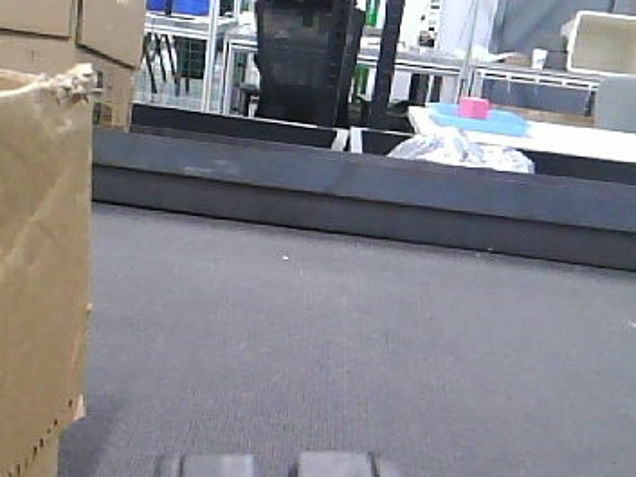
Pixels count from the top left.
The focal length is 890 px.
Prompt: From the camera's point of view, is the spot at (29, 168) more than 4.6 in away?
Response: yes

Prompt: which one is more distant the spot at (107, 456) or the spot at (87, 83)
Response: Of the pair the spot at (107, 456) and the spot at (87, 83), the one farther out is the spot at (107, 456).

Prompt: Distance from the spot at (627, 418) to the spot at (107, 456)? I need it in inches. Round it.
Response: The estimated distance from the spot at (627, 418) to the spot at (107, 456) is 13 in.

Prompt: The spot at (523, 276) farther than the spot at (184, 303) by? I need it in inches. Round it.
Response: The additional distance from the camera to the spot at (523, 276), beyond the spot at (184, 303), is 7 in.

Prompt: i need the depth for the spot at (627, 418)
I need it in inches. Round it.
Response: The camera depth at the spot at (627, 418) is 23 in.

